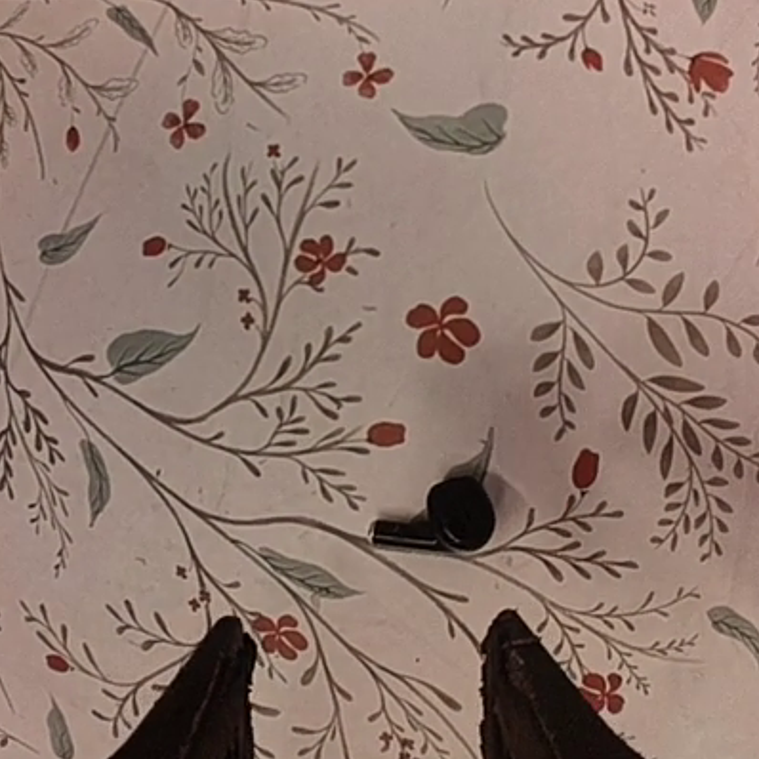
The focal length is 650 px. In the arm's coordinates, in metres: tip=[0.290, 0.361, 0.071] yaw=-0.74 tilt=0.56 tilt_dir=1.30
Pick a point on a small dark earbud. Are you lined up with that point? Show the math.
Small dark earbud: at (458, 523)
Going straight down, the gripper lands at: (430, 537)
Gap right in the picture ≈ 0.007 m
Gap up in the picture ≈ 0.005 m
Picture right, in the arm's axes = (cos(yaw), sin(yaw)) = (cos(-0.74), sin(-0.74)) = (0.738, -0.674)
Picture up, in the arm's axes = (-sin(yaw), cos(yaw)) = (0.674, 0.738)
Move = gap right × picture right + gap up × picture up = 0.007 × (0.738, -0.674) + 0.005 × (0.674, 0.738) = (0.009, -0.001) m
Goal = tip + move = (0.290, 0.361) + (0.009, -0.001) = (0.299, 0.360) m
Length of the move = √(0.009² + (-0.001)²) = 0.009 m
Lined up (within 0.02 m)? 0.009 < 0.02, so yes
